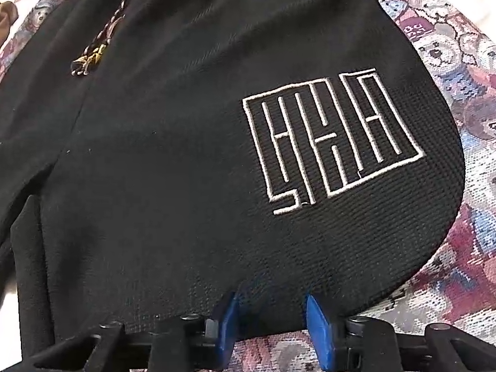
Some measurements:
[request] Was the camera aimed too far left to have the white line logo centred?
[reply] yes
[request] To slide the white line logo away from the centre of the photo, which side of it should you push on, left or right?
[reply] left
